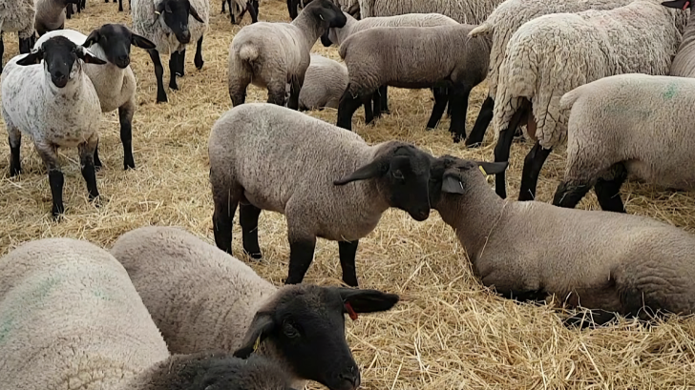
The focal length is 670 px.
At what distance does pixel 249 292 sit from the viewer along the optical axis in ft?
9.50

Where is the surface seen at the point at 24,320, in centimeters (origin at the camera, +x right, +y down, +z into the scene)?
(-103, 40, 214)

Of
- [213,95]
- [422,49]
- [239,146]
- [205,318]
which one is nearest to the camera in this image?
[205,318]

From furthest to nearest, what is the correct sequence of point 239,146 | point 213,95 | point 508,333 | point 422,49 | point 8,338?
1. point 213,95
2. point 422,49
3. point 239,146
4. point 508,333
5. point 8,338

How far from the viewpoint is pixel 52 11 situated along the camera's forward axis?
1077 cm

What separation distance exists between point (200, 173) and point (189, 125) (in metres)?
1.56

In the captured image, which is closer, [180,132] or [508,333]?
[508,333]

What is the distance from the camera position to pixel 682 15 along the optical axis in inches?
232

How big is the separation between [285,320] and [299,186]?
176cm

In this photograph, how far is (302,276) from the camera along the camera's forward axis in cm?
403

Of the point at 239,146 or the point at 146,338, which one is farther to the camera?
the point at 239,146

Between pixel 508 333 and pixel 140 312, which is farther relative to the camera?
pixel 508 333

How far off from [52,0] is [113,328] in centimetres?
1001

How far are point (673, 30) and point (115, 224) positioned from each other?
16.2 feet

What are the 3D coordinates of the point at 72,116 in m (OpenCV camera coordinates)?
(-2.14, -0.61, 5.27)

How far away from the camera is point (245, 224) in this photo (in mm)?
4559

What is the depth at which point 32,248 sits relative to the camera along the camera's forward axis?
8.40 ft

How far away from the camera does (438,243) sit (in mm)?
4704

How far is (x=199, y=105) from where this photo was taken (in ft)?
27.8

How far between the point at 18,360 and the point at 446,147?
539 centimetres

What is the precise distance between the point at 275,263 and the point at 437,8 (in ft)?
19.3

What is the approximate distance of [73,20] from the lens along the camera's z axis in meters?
14.7

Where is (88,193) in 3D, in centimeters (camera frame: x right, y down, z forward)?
(-219, -1, 570)
